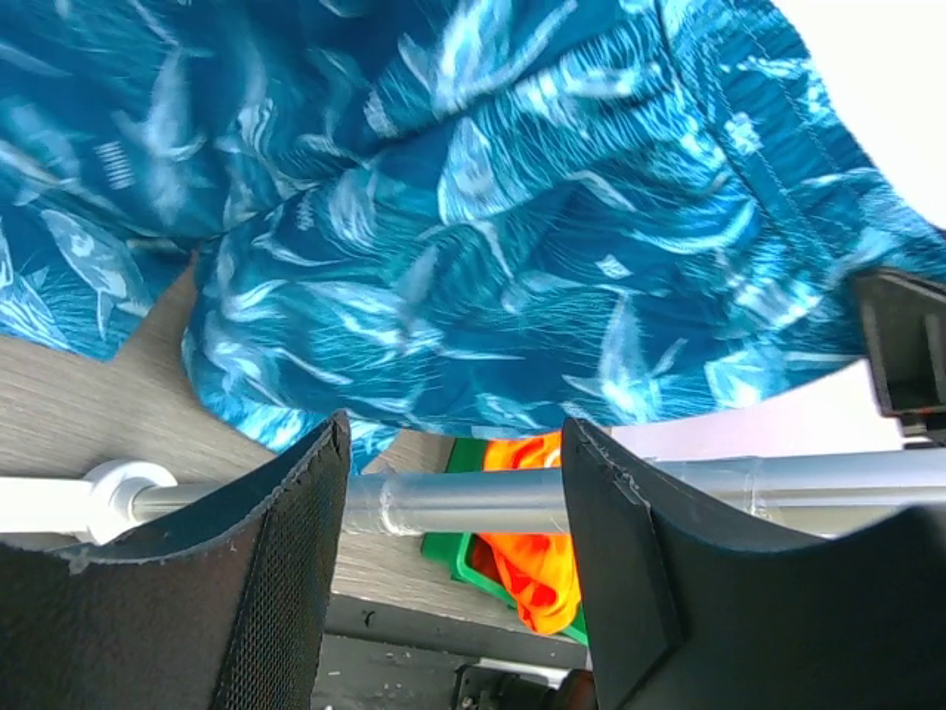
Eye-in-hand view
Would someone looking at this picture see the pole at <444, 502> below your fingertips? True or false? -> true
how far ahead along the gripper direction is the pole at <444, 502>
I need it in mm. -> about 14 mm
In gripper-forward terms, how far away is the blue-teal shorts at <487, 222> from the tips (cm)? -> about 12 cm
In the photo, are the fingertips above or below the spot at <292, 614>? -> above
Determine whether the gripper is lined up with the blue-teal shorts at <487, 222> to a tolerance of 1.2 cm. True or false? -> false
